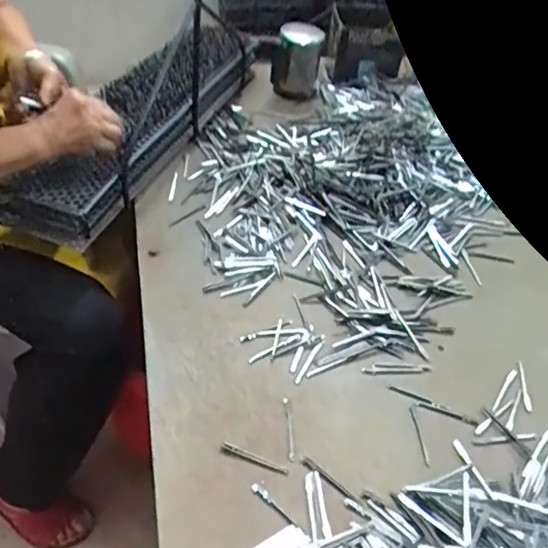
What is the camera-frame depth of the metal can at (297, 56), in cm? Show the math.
Edges: (302, 22), (290, 98)
Actual size parallel to the image plane ≈ 14.2 cm
Size in the image = √((302 − 290)² + (98 − 22)²) = 77 px
Focal length ≈ 560 px
Depth = focal length × actual size ÷ size in the image = 560 × 14.2 ÷ 77 = 103.3 cm
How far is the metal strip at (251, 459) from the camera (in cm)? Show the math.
Edges: (220, 445), (288, 471)
Actual size parallel to the image plane ≈ 6.8 cm
Size in the image = √((288 − 220)² + (471 − 445)²) = 73 px
Depth = focal length × actual size ÷ size in the image = 560 × 6.8 ÷ 73 = 52.2 cm
